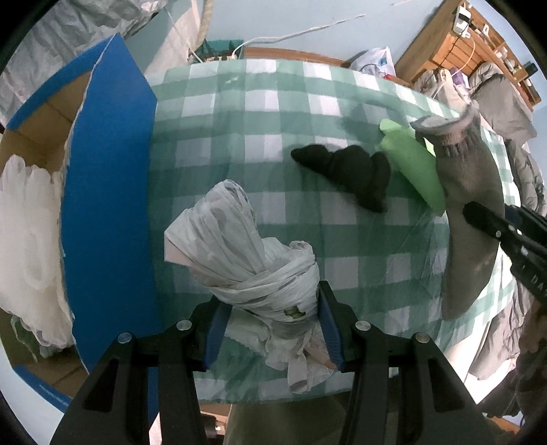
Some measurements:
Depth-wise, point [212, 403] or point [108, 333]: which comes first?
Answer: Point [108, 333]
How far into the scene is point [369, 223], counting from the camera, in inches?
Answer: About 7.7 inches
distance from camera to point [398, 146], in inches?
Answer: About 7.2 inches
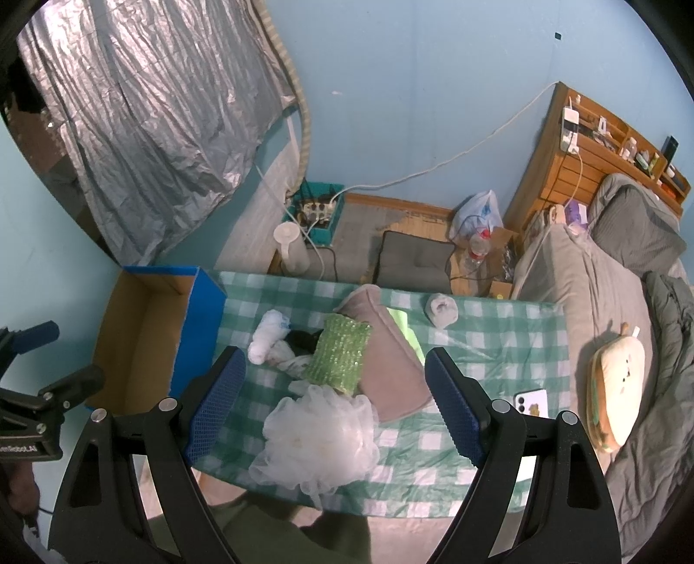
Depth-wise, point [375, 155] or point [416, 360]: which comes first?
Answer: Point [416, 360]
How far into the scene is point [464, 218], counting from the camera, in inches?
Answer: About 47.1 inches
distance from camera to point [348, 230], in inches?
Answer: About 56.9 inches
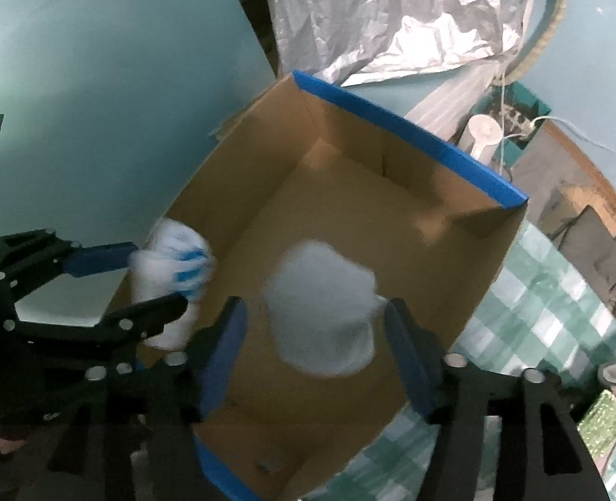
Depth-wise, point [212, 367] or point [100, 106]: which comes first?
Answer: Point [212, 367]
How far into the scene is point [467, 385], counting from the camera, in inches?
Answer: About 2.5 inches
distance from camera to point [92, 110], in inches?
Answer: About 7.5 inches
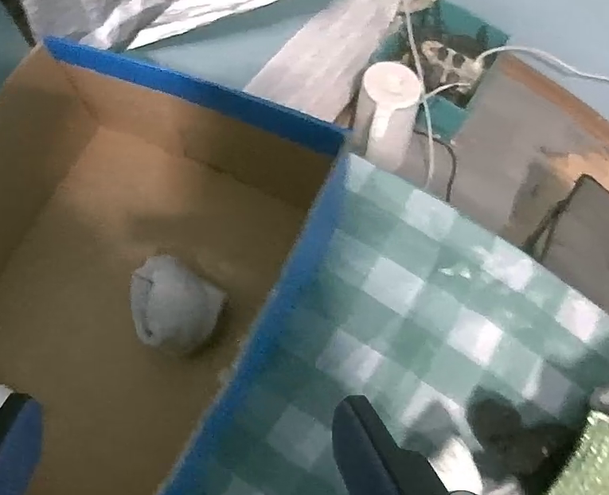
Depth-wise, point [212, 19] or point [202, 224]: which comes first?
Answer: Point [202, 224]
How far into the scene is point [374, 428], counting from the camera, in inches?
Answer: About 3.9 inches
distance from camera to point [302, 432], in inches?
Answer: About 11.6 inches
